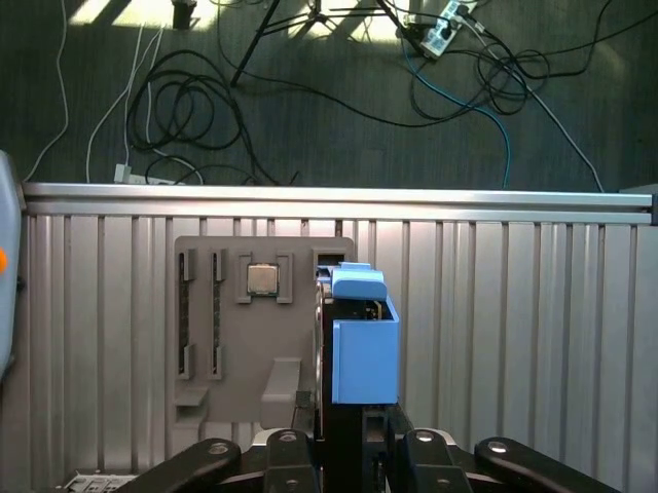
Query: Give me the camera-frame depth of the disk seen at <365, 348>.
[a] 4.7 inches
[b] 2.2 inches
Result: [a] 4.7 inches
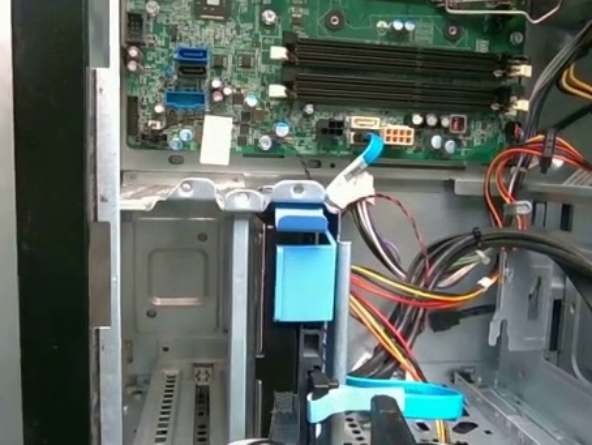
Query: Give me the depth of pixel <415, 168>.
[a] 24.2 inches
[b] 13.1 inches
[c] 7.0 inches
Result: [b] 13.1 inches
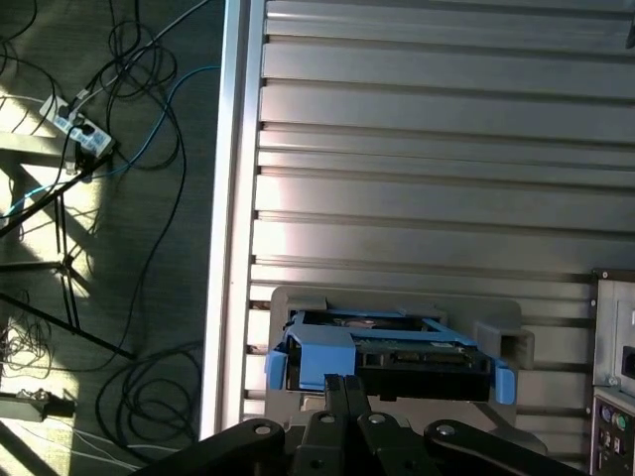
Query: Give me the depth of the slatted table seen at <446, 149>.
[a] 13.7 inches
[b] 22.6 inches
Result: [a] 13.7 inches
